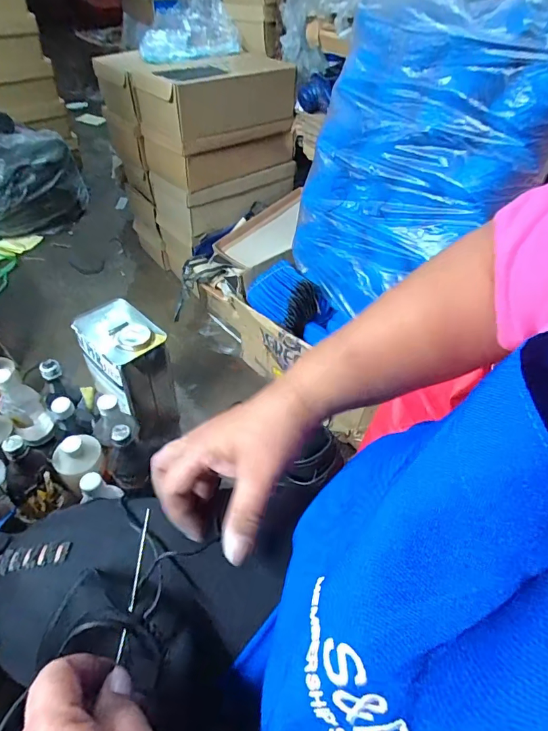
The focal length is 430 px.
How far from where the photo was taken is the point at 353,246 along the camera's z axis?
747mm

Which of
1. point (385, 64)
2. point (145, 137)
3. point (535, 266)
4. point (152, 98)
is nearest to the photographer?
point (535, 266)

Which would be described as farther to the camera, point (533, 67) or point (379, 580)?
point (533, 67)

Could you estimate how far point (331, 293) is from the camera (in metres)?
0.823

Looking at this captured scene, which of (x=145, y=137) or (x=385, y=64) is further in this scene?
(x=145, y=137)

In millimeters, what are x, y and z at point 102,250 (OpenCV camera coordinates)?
(-517, -347, 1299)

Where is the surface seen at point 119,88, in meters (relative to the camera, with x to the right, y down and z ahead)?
(-0.337, -0.606, 0.945)

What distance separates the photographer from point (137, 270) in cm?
122.6

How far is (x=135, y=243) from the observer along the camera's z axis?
131.5 cm

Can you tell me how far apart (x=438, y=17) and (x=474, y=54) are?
6.1 centimetres

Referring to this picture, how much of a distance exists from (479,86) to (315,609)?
0.630m

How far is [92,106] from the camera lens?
6.922ft

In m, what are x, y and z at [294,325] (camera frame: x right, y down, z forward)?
(0.038, -0.076, 0.812)

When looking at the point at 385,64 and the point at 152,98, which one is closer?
the point at 385,64

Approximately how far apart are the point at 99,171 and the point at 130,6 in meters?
0.778

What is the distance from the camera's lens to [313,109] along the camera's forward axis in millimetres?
968

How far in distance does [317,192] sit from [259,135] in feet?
1.024

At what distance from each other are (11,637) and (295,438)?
0.233 m

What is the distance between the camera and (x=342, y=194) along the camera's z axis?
0.745 meters

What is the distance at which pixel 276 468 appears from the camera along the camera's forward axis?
0.286 m

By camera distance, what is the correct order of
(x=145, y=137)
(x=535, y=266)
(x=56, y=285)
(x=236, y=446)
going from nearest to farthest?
(x=535, y=266), (x=236, y=446), (x=145, y=137), (x=56, y=285)

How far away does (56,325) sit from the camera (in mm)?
1039

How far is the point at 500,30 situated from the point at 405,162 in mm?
177
